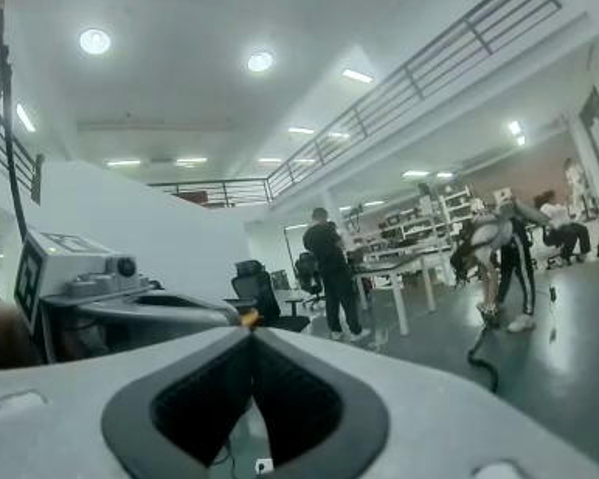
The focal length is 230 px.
range to the point at [362, 312] ... 3.4 m
farther from lens, the point at [56, 329] or the point at [100, 222] ... the point at [100, 222]
larger camera distance the point at [407, 273] or the point at [61, 262] ... the point at [407, 273]
the point at [90, 189] camera range ... 2.9 m
depth to the point at [41, 208] ... 2.4 m
the point at [56, 329] to the point at [90, 189] dist ... 4.4 m
